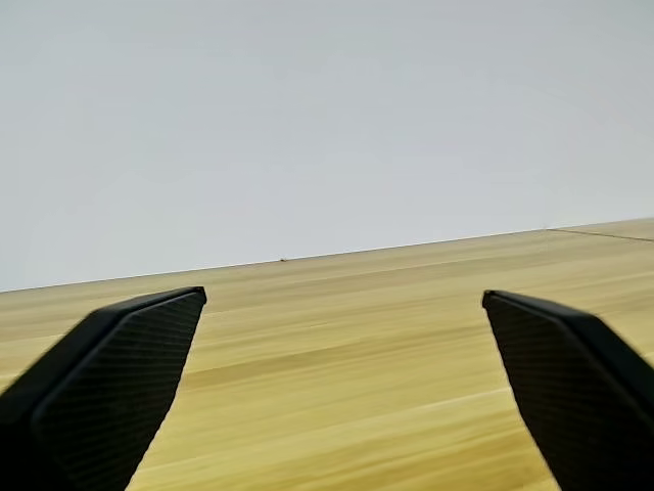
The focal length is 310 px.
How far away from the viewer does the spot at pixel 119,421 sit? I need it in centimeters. 6.0 centimeters.
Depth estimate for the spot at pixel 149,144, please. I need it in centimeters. It's roughly 67.3 centimeters from the lens.
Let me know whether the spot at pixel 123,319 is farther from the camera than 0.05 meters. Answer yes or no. yes
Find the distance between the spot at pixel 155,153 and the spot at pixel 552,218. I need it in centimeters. Roughly 105.2 centimeters.
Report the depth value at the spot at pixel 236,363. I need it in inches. 13.3 inches.
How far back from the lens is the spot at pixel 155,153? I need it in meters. Around 0.679 meters.
